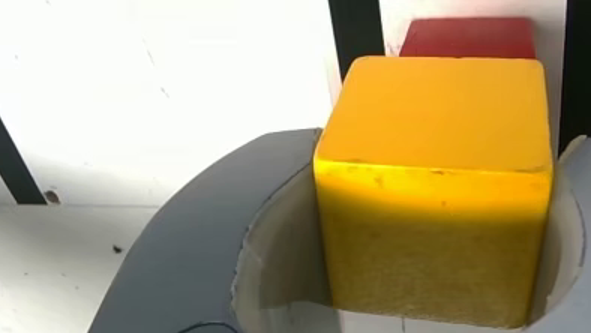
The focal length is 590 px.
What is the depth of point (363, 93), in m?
0.116
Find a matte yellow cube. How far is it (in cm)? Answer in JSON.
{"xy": [434, 158], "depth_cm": 9.8}
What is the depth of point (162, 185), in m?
0.279
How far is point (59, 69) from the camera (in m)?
0.253
